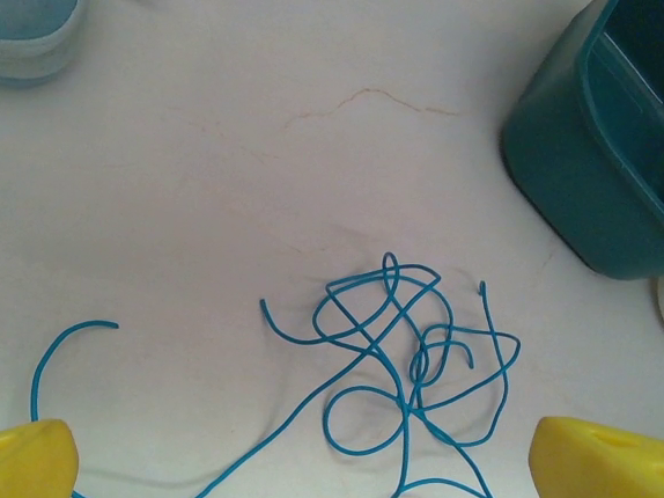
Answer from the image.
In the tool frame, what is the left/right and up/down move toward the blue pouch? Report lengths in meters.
0.096 m left; 0.077 m up
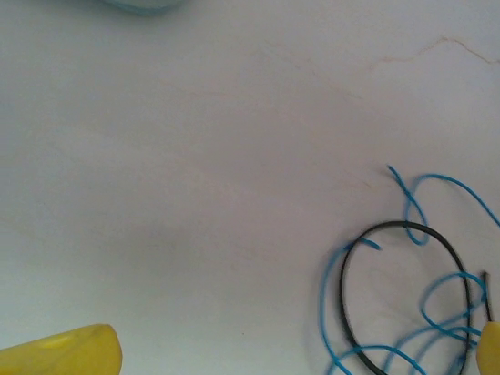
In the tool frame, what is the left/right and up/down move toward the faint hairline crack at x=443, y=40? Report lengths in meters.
0.090 m right; 0.071 m up
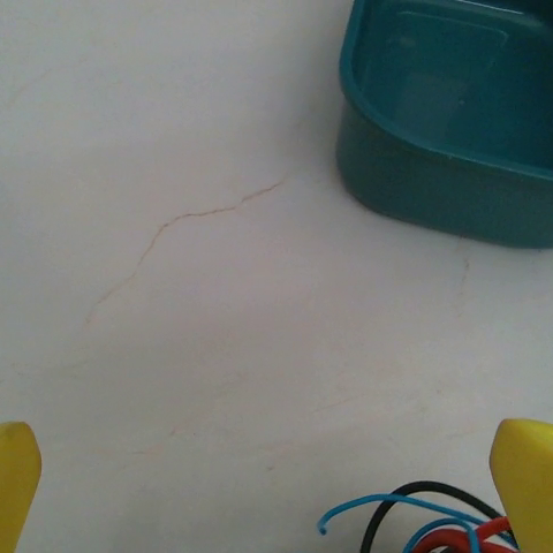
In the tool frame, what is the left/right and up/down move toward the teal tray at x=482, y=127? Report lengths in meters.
0.138 m right; 0.034 m up
